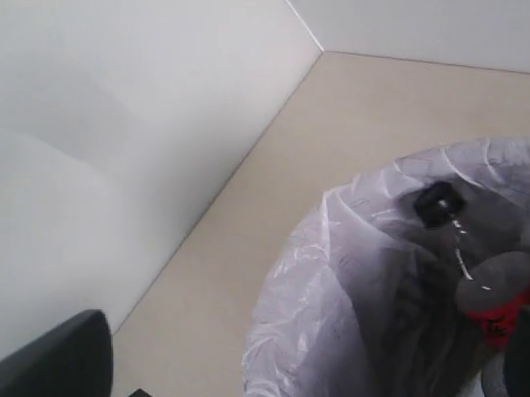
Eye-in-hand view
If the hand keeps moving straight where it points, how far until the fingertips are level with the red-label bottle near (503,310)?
The red-label bottle near (503,310): 169 millimetres.
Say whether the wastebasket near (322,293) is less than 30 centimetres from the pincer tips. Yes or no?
yes
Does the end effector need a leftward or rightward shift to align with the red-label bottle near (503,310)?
Hmm, right.
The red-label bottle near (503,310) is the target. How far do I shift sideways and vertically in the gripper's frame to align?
Go 127 millimetres to the right and 95 millimetres down.
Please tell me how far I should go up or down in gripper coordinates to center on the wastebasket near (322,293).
The TCP, moving up or down in the end effector's frame to center on the wastebasket near (322,293), needs to go 104 millimetres down.
